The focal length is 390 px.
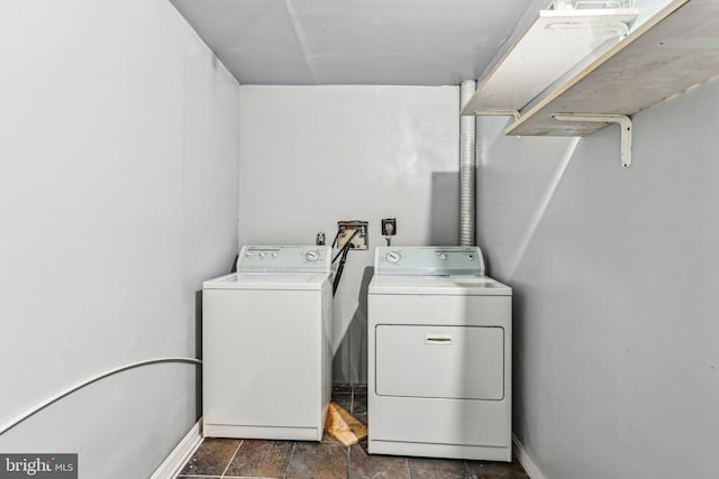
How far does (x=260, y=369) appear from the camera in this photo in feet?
6.63

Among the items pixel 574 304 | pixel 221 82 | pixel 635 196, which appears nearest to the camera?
pixel 635 196

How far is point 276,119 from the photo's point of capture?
2.75 metres

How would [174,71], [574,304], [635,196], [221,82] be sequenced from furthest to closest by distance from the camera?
[221,82]
[174,71]
[574,304]
[635,196]

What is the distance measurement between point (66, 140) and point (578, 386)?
74.4 inches

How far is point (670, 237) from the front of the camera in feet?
3.20

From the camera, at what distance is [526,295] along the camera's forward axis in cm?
185

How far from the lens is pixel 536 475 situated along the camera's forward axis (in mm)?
1704

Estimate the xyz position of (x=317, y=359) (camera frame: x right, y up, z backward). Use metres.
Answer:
(-0.22, -0.63, -2.02)

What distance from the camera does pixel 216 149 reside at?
2.32 meters

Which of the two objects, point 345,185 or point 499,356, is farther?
point 345,185

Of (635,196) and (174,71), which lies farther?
(174,71)

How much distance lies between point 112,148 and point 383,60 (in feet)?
5.18

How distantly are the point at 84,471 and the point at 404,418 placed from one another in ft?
4.23

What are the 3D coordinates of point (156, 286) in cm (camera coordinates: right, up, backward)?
(-88, -21, -169)

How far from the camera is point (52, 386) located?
3.75 feet

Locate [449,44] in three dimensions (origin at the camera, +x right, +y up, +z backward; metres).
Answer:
(0.50, 1.07, -2.13)

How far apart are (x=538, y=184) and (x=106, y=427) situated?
1942 mm

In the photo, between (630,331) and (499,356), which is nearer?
(630,331)

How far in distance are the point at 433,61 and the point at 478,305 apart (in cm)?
148

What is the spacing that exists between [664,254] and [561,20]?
67 cm

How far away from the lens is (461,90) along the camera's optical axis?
2.66 m

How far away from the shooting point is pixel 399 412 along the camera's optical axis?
1894 mm
